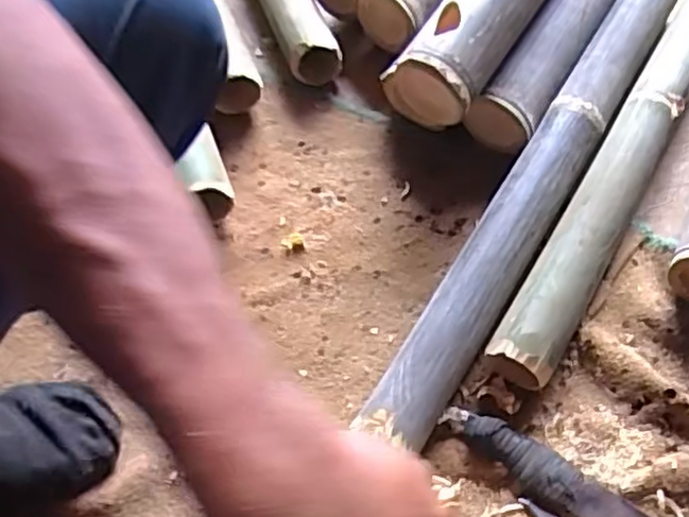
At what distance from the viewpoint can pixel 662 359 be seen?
1.912ft

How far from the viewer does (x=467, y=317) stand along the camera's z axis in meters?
0.58

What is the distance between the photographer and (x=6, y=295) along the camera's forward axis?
1.491 ft

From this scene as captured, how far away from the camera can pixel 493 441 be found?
0.56 meters

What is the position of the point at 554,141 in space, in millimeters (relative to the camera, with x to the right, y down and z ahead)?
(204, -114, 662)

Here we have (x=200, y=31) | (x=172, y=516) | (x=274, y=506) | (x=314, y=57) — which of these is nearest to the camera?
(x=274, y=506)

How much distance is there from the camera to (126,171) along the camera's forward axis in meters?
0.26

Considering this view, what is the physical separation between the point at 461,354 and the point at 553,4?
1.287 ft

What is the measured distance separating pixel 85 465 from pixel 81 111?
419 millimetres

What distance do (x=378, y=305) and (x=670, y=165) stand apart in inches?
13.24

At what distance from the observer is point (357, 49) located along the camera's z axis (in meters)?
0.82

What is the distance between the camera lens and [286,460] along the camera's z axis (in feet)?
0.78

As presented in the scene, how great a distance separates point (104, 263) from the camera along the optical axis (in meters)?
0.25

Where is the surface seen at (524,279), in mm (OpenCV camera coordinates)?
(159, 18, 601)

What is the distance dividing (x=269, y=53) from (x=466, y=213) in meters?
0.31

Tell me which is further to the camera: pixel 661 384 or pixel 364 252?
pixel 364 252

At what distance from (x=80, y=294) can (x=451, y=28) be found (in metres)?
0.50

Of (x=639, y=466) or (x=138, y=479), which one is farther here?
(x=138, y=479)

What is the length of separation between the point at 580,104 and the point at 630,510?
0.39m

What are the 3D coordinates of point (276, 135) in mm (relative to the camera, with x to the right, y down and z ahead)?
(-65, -127, 782)

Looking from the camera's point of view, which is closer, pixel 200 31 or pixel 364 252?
pixel 200 31

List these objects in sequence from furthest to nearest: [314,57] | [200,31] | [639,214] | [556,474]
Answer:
[314,57] > [639,214] > [556,474] > [200,31]

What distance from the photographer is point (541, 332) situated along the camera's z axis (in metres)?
0.56
